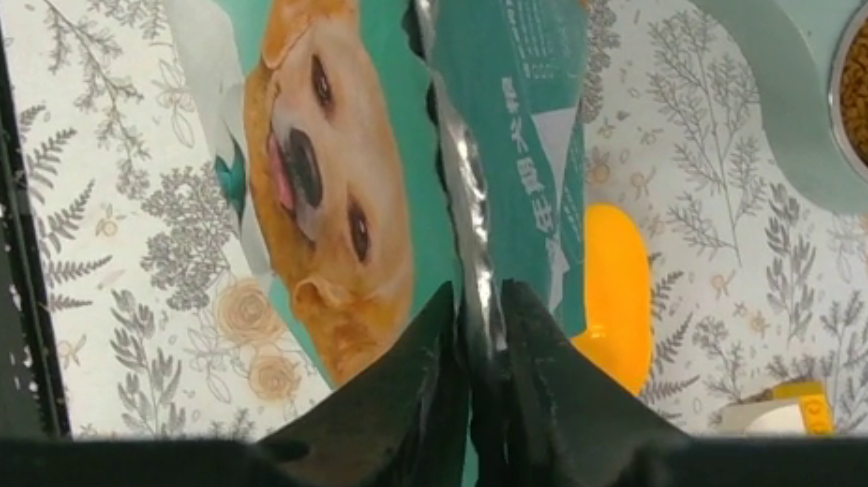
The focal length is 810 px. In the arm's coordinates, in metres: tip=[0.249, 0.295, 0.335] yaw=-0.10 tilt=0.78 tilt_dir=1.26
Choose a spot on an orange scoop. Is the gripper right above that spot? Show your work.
Orange scoop: pixel (617, 338)
Going straight down, the gripper lands at: (379, 165)
Error right in the image ~ 0.135 m
Error up in the image ~ -0.103 m
Image right, in the arm's axes = (cos(yaw), sin(yaw)) = (cos(-0.10), sin(-0.10)) = (0.995, -0.100)
Image up, in the arm's axes = (-sin(yaw), cos(yaw)) = (0.100, 0.995)
Move = error right * image right + error up * image up = 0.135 * (0.995, -0.100) + (-0.103) * (0.100, 0.995) = (0.124, -0.116) m
Target = tip + move = (0.249, 0.295) + (0.124, -0.116) = (0.373, 0.179) m
Distance to move = sqrt(0.124**2 + (-0.116)**2) = 0.170 m
Lined up (within 0.02 m)? 0.170 >= 0.02, so no
